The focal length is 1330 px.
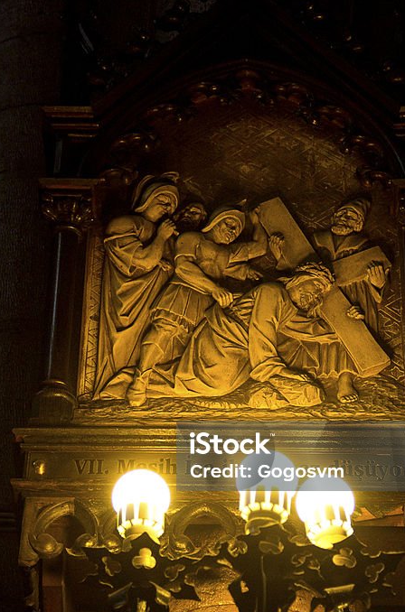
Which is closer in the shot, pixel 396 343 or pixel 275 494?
pixel 275 494

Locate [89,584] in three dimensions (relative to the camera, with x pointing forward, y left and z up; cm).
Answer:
(585, 50, -122)

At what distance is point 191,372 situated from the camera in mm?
6099

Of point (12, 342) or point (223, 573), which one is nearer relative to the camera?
point (223, 573)

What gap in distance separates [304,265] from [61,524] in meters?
1.79

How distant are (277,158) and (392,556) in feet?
8.89

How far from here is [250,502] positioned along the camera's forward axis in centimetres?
469

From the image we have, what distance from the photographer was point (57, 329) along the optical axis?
6066mm

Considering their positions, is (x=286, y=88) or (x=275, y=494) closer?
(x=275, y=494)

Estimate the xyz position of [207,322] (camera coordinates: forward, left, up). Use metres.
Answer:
(6.25, -0.02, -0.08)

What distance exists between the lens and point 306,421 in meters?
5.71

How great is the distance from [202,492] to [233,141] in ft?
7.30

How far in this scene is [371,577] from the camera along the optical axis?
4.65 metres

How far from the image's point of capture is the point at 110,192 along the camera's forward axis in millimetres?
6648

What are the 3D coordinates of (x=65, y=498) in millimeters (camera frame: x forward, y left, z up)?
(5331, 547, -772)

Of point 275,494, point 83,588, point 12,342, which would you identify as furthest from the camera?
point 12,342

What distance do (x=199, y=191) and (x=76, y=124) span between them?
700 mm

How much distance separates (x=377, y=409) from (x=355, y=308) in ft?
1.85

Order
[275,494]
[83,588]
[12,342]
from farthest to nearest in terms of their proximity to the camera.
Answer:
[12,342], [83,588], [275,494]

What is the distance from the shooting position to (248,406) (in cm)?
596

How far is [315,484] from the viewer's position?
473 cm

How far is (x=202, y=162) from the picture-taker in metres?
6.81

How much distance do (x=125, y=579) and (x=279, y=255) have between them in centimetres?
230
